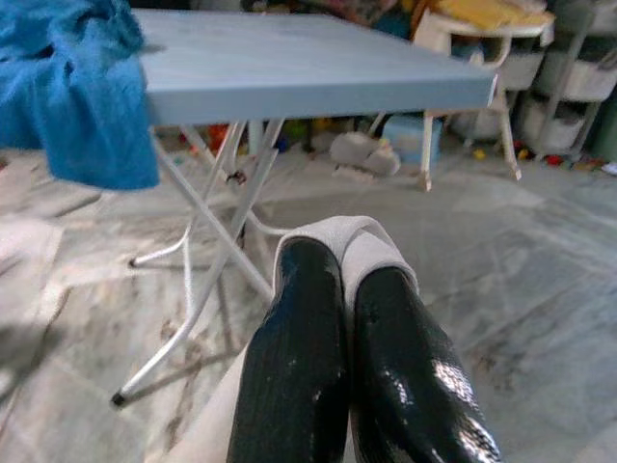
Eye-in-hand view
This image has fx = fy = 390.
Report the depth value at point (545, 392). Measure in cm.
Answer:
94.2
Please compute the straight-line distance between point (24, 348) and point (597, 326). Measure in cm.
Answer:
157.5
i need the depth for point (558, 394)
Measure in cm.
Answer:
94.2
